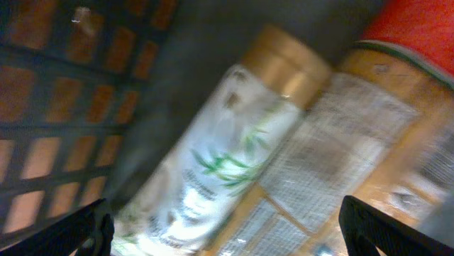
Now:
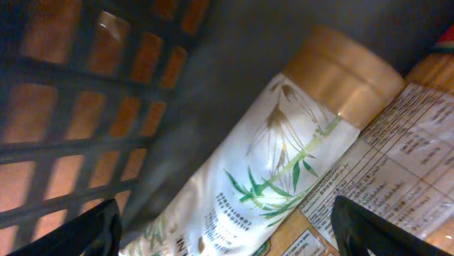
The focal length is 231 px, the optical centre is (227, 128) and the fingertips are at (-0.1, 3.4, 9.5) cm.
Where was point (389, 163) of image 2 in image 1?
[326, 137]
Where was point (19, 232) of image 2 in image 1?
out of view
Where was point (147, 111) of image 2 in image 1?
[122, 99]
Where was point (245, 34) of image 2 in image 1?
[209, 30]
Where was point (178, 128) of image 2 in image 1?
[150, 114]
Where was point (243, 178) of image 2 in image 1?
[207, 151]
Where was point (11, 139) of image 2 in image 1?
out of view
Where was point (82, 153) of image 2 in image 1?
[58, 136]
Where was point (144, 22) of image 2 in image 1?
[117, 18]
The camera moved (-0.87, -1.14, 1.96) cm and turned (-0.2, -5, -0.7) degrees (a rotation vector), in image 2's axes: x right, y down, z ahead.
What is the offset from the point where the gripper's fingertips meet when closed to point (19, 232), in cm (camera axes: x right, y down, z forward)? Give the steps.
Same point in image 1: out of view, so can't triangulate
Estimated depth ≈ 12.4 cm
Right of the camera = (x − centre x) × depth ÷ focal length = (19 − 227) × 12.4 ÷ 231 = -11.2 cm
Down from the camera = (y − centre y) × depth ÷ focal length = (232 − 128) × 12.4 ÷ 231 = 5.6 cm
Offset = (right, down, depth) − fingertips = (-11.2, 5.6, 12.4) − (-0.1, 3.4, 9.5) = (-11.1, 2.2, 2.9) cm
Would closing now pinch that exact spot? no
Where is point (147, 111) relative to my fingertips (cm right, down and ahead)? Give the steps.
Same point in image 1: (122, 99)
Lens distortion: small
With the camera's turn undone = (122, 99) rotated by (0.2, 5, 0.7) degrees = (146, 98)
Disparity in y = 98 − 111 = -13 px
Pixels from centre = 98 − 128 = -30 px
Depth = (focal length × move down − pixels from centre × move ahead) ÷ disparity = (231 × (-1.14) − (-30) × 1.96) ÷ (-13) = (-263.34 − (-58.8)) ÷ (-13) = -204.54 ÷ (-13) = 15.7 cm
Right of the camera = (x − centre x) × depth ÷ focal length = (147 − 227) × 15.7 ÷ 231 = -5.4 cm
Down from the camera = (y − centre y) × depth ÷ focal length = (111 − 128) × 15.7 ÷ 231 = -1.2 cm
Offset = (right, down, depth) − fingertips = (-5.4, -1.2, 15.7) − (-0.1, 3.4, 9.5) = (-5.3, -4.6, 6.2) cm
Would closing now pinch that exact spot? no
